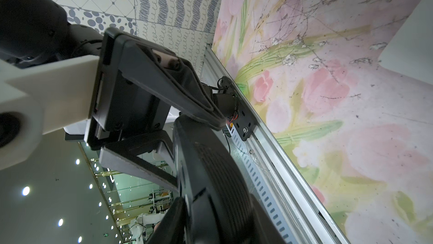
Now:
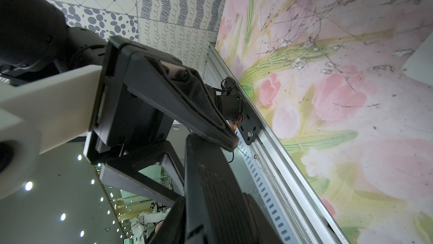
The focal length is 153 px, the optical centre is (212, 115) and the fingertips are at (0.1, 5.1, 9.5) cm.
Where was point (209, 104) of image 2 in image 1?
[200, 91]
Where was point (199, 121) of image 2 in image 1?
[187, 103]
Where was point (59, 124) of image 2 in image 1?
[61, 108]
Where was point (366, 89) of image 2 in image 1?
[348, 81]
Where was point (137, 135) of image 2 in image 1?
[134, 122]
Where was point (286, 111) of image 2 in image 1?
[278, 106]
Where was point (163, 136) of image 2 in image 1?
[159, 126]
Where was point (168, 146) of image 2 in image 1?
[164, 134]
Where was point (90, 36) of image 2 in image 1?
[89, 32]
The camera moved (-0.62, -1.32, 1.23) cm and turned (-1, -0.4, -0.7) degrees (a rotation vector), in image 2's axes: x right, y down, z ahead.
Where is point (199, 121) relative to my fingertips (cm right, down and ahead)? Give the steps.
Same point in image 1: (187, 103)
Lens distortion: small, but non-square pixels can throw off triangulation
Depth ≈ 9.6 cm
Right of the camera = (x - centre x) * depth / focal length = (199 - 212) * 9.6 / 153 = -0.8 cm
Down from the camera = (y - centre y) * depth / focal length = (121 - 115) * 9.6 / 153 = 0.4 cm
From the fingertips = (right, down, depth) - fingertips = (-0.8, 0.4, 9.6) - (0.1, 5.1, 9.5) = (-0.9, -4.7, 0.1) cm
Would the fingertips close on that exact spot? no
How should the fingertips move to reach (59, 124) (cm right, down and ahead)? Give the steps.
Same point in image 1: (61, 108)
Lens distortion: small
Without the rotation = (61, 108) rotated by (1, 0.4, 0.7) degrees = (63, 104)
Disparity in y = 104 - 124 = -20 px
Pixels from centre = 104 - 115 = -11 px
Depth = (focal length * move down - pixels from centre * move ahead) / disparity = (153 * (-1.32) - (-11) * 1.23) / (-20) = (-201.96 - (-13.53)) / (-20) = -188.43 / (-20) = 9.4 cm
Right of the camera = (x - centre x) * depth / focal length = (59 - 212) * 9.4 / 153 = -9.4 cm
Down from the camera = (y - centre y) * depth / focal length = (124 - 115) * 9.4 / 153 = 0.6 cm
From the fingertips = (right, down, depth) - fingertips = (-9.4, 0.6, 9.4) - (0.1, 5.1, 9.5) = (-9.5, -4.5, -0.1) cm
Would the fingertips close on that exact spot? no
